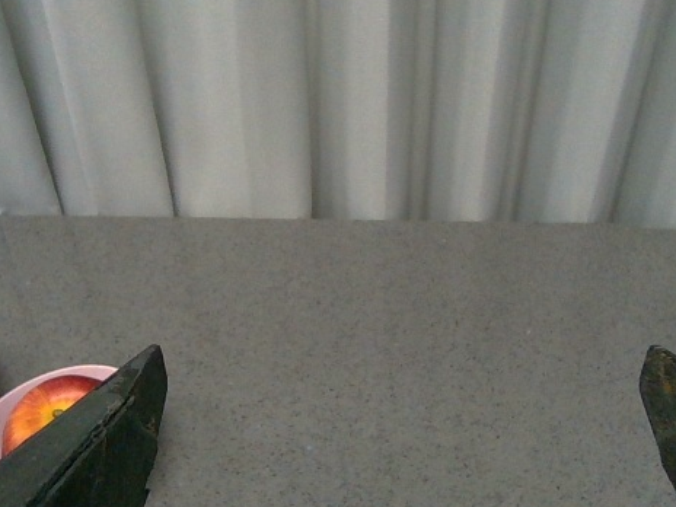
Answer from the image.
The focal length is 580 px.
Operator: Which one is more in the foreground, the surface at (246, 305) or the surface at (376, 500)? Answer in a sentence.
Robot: That would be the surface at (376, 500).
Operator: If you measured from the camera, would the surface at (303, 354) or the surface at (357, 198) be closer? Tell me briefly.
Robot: The surface at (303, 354), I think.
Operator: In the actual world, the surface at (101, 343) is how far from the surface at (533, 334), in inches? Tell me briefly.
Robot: Looks like 15.7 inches.
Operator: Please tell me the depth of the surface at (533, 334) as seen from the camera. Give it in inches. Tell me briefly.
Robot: 21.1 inches from the camera.
